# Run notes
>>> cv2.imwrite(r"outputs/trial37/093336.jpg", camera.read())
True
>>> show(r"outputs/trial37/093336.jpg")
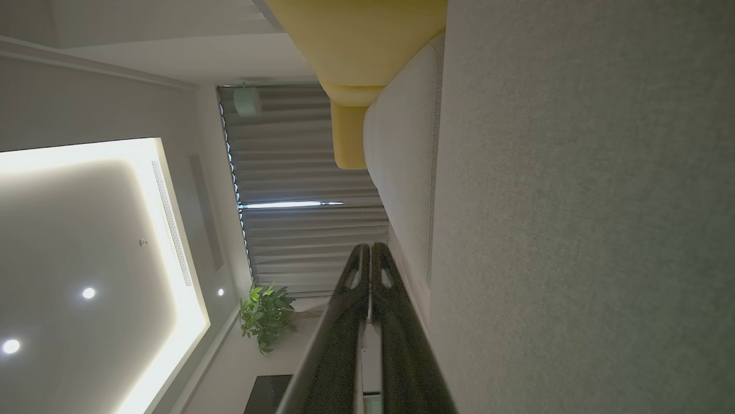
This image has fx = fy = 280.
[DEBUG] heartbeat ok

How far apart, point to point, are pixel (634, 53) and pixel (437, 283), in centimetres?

31.5

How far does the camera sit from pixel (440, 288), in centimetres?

37.4

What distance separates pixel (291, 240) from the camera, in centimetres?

397.3

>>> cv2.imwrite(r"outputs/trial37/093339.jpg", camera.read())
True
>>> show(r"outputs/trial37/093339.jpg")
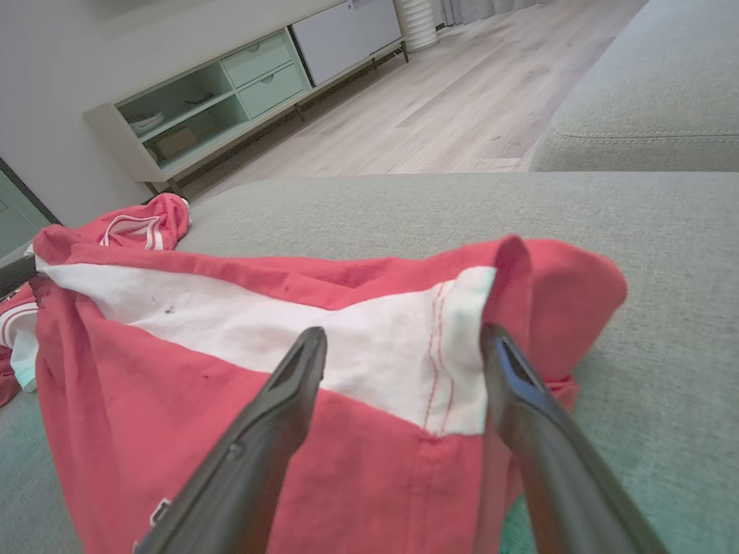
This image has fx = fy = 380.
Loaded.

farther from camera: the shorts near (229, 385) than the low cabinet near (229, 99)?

Nope

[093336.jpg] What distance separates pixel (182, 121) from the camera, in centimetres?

301.6

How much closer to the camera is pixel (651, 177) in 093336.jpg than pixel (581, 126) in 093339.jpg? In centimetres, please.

31.3

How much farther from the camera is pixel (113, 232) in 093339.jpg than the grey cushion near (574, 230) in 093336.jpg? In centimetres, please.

29.7

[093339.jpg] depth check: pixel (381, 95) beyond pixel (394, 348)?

Yep

